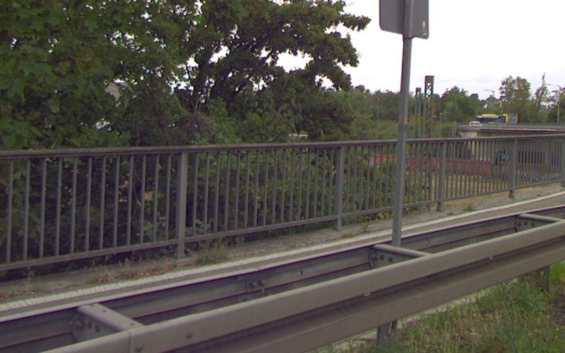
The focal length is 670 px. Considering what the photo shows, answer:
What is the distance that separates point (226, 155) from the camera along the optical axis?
315 inches

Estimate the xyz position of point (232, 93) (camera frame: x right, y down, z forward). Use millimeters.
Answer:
(-900, -1435, 11839)

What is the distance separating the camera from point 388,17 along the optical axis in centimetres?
395

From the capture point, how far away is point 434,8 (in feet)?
14.3

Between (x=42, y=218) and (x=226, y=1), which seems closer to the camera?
(x=226, y=1)

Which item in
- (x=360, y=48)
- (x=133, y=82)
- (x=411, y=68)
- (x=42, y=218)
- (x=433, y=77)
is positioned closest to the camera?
(x=411, y=68)

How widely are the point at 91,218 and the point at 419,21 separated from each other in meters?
6.27

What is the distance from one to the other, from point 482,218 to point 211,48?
527cm

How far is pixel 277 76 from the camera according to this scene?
12.0m

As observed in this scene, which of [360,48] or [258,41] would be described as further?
[360,48]

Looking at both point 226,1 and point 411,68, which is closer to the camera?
point 411,68

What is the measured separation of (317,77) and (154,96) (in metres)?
5.69

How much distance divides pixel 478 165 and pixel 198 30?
4767mm

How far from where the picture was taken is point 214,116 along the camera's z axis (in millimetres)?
9295

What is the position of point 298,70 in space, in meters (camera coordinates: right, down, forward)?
(0.32, -2.12, 13.72)

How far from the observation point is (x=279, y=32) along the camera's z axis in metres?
10.3

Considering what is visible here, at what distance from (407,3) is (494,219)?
5.35 metres

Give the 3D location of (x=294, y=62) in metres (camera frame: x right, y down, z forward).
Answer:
(0.24, -2.28, 13.71)

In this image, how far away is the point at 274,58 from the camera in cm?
1198

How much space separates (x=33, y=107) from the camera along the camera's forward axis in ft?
21.4

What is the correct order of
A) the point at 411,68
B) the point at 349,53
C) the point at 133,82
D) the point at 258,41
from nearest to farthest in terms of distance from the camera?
1. the point at 411,68
2. the point at 133,82
3. the point at 349,53
4. the point at 258,41

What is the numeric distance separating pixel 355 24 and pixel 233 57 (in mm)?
2159

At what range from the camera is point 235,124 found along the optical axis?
32.5 ft
